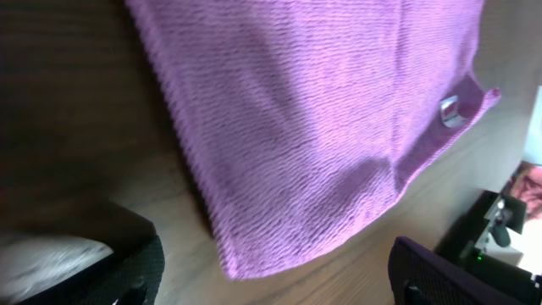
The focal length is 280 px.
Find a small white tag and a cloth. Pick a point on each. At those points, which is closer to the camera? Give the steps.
Small white tag: pixel (452, 119), depth ≈ 23.3 cm
Cloth: pixel (307, 83), depth ≈ 12.4 cm
Depths: 12.4 < 23.3
Closer to the camera: cloth
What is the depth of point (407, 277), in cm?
8.3
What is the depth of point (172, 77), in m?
0.085
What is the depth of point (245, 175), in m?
0.108
